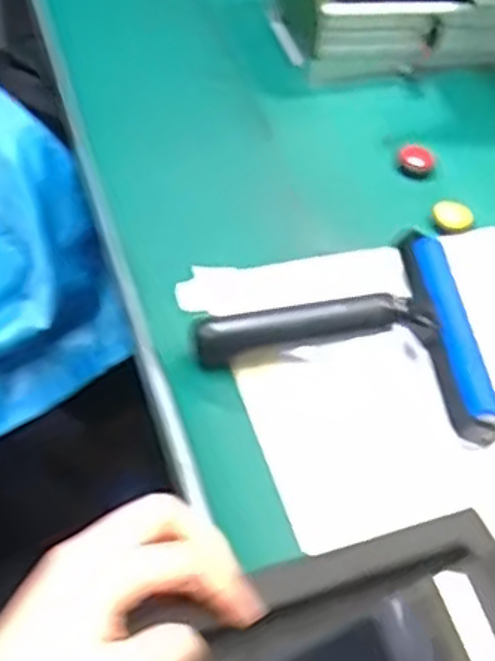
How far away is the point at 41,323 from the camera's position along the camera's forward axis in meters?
0.782

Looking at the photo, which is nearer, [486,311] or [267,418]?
[267,418]

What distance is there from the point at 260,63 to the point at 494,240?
0.915 feet

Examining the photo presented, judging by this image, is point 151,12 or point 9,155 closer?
point 9,155

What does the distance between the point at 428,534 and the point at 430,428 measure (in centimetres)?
13.9

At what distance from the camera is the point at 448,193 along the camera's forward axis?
68.4cm

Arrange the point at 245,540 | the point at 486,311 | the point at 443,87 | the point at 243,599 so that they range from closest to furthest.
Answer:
the point at 243,599, the point at 245,540, the point at 486,311, the point at 443,87

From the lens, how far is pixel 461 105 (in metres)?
0.755

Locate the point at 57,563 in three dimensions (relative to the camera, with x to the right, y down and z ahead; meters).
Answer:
(-0.078, 0.096, 0.365)

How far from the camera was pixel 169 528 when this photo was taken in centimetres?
38.2

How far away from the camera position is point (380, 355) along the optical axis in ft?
1.856

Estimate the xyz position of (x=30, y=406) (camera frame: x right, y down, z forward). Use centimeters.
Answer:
(-19.5, 7.0, 81.5)

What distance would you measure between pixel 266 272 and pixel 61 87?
0.299m

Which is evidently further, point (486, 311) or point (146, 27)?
point (146, 27)

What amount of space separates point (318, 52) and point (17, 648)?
551mm

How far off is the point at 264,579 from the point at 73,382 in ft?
1.514

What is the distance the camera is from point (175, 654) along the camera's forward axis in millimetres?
344

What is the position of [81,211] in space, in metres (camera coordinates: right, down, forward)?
(-0.141, -0.101, 0.773)

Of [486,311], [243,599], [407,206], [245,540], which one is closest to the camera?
[243,599]

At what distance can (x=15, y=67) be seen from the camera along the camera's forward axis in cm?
77.1

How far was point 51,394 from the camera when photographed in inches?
32.48

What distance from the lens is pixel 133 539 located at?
37.0cm

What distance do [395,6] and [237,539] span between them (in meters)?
0.478
